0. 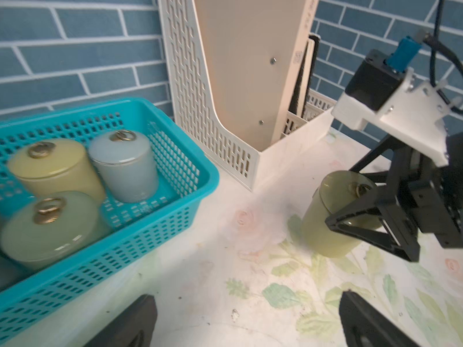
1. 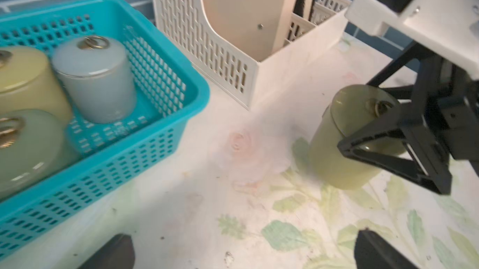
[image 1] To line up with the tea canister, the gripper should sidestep left.
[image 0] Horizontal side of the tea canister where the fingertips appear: right
